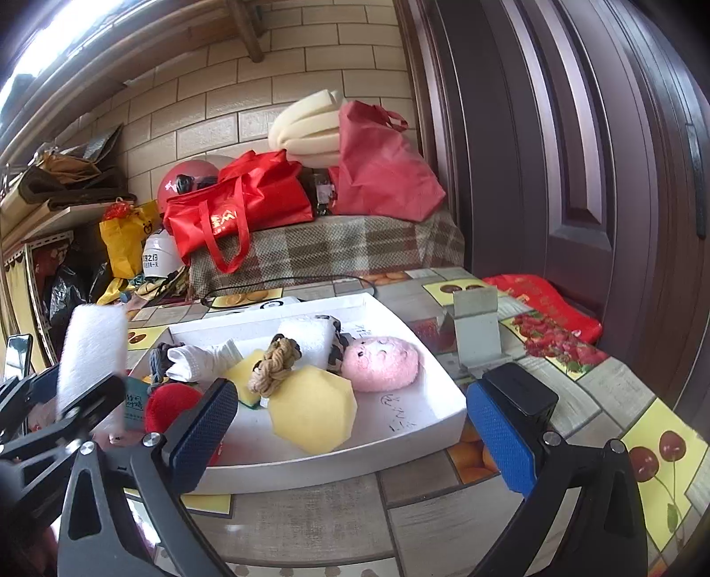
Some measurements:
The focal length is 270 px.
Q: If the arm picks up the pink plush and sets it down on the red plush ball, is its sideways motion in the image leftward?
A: yes
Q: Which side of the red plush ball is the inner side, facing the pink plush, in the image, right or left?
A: right
